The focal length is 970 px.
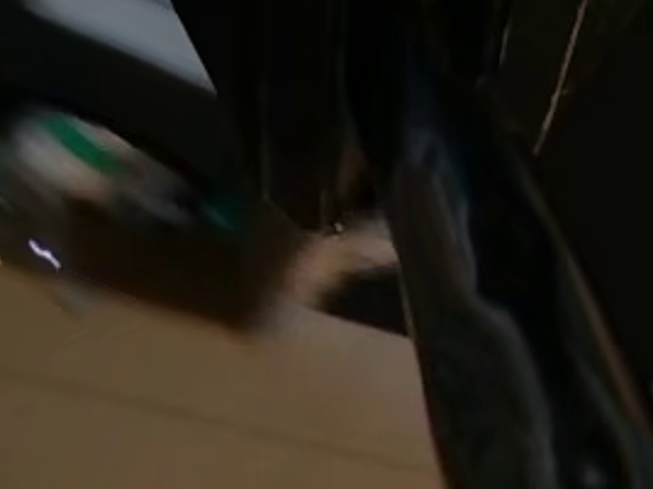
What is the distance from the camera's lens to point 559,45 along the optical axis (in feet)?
0.271

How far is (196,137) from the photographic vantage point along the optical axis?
60.1 cm

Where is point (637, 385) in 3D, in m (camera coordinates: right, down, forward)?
(0.019, 0.009, 0.059)

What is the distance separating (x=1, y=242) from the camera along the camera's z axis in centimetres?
59.2

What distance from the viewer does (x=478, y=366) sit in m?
0.059

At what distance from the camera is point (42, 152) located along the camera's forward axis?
1.978 feet

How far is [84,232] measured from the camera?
0.642m

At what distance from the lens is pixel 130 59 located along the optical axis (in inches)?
22.42

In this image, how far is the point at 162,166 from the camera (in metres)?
0.624

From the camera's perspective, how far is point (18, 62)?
0.558 m
